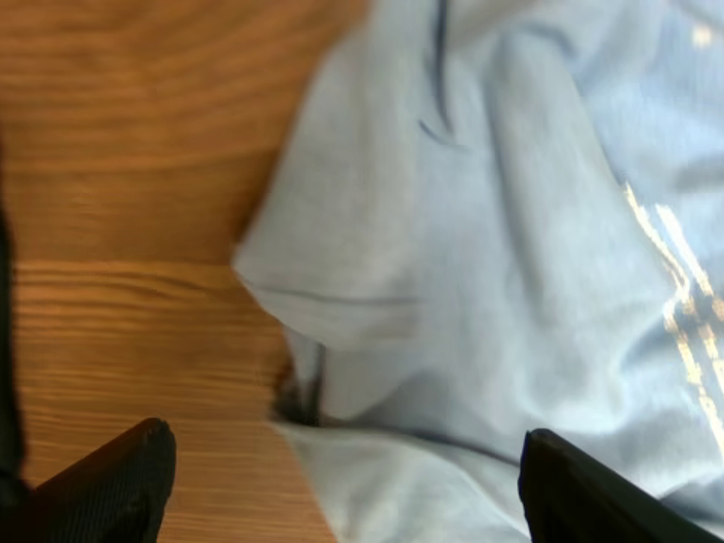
Input: I'd like the distance from the camera to the spot at (47, 187).
Output: 21.0cm.
Input: I'd like the distance from the camera to the spot at (367, 33).
Output: 18.7cm.
Input: I'd like the distance from the camera to the spot at (465, 486).
Output: 21.7cm.
Input: I'd like the distance from the camera to the spot at (536, 23).
Output: 18.3cm.
Input: I'd like the distance from the camera to the spot at (610, 300).
Output: 20.9cm.
